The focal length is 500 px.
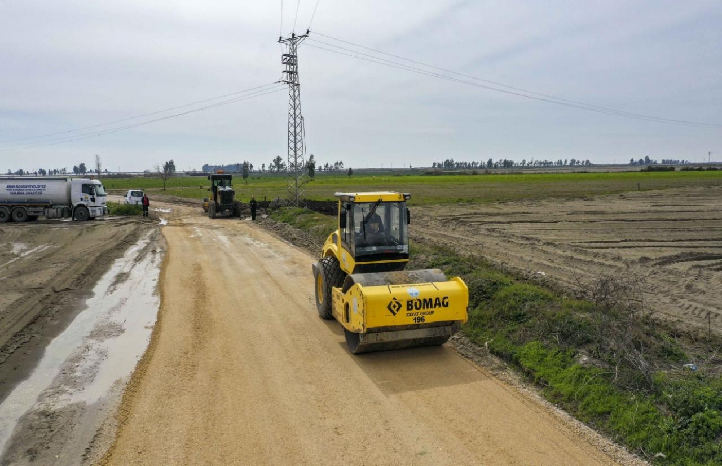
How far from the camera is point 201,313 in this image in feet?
39.1

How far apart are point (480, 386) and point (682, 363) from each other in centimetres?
320

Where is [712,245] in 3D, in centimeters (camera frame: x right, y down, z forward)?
(1362, 50, 1933)

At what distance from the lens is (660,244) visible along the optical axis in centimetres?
2009

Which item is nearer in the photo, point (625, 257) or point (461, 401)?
point (461, 401)

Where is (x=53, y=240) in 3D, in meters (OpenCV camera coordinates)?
(-15.57, 0.37, 25.25)

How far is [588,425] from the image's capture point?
22.0 feet

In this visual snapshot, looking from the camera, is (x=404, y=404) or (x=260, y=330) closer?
(x=404, y=404)

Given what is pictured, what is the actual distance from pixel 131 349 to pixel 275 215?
2264 cm

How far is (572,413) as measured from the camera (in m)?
7.02

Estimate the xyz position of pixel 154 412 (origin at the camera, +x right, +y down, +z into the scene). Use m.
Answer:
(-2.95, 2.56, 7.12)

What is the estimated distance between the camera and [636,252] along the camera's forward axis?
60.7ft

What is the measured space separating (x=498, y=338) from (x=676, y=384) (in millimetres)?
3154

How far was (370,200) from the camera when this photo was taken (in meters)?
9.98

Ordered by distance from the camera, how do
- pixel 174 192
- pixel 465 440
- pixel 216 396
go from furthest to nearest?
pixel 174 192
pixel 216 396
pixel 465 440

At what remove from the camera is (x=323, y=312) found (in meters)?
11.3

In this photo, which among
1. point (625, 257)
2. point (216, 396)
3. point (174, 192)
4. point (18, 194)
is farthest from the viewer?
point (174, 192)

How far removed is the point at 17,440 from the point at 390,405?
496 cm

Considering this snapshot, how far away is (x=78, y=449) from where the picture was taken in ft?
20.5

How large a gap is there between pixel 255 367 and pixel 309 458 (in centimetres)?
298

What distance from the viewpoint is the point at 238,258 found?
19.3 m

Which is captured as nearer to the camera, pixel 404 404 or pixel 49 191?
pixel 404 404

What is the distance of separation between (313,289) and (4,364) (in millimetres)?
7387
